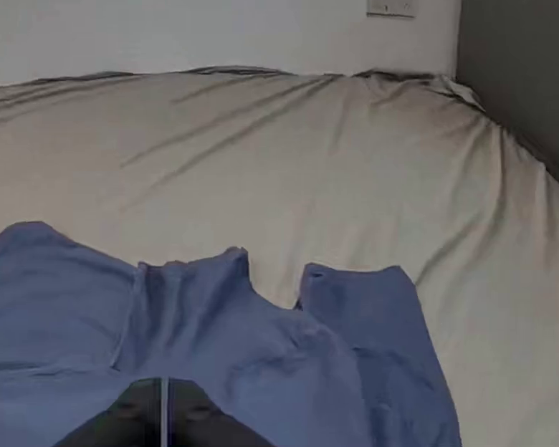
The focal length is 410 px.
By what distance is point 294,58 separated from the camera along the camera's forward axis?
4.286 ft

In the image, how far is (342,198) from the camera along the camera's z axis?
681mm

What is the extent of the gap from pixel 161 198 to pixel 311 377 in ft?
1.300

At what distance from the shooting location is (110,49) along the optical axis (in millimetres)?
1231

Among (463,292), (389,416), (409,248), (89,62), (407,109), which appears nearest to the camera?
(389,416)

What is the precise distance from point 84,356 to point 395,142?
0.744m

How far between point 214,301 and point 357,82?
1024mm

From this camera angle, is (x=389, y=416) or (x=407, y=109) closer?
(x=389, y=416)

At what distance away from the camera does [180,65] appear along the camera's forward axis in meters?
1.290

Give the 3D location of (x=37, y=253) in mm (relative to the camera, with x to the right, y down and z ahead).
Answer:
(-340, 46, 505)

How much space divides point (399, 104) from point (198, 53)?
2.189ft

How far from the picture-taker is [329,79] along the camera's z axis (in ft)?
4.110

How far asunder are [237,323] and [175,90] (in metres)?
0.876

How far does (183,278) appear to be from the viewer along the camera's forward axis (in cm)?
48.1

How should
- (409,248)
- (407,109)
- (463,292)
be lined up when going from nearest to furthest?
(463,292) → (409,248) → (407,109)

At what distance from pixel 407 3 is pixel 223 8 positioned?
0.611 meters

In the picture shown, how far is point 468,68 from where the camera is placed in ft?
3.983

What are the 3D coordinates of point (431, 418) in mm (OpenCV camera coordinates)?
(160, 188, 367)

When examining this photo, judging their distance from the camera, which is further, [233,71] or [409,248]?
[233,71]

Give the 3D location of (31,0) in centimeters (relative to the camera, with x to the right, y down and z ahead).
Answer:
(-81.2, -79.6, 108.6)

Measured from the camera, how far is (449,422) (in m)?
0.364

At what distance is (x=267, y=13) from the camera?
1.215 metres

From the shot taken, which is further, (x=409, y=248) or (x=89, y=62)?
(x=89, y=62)
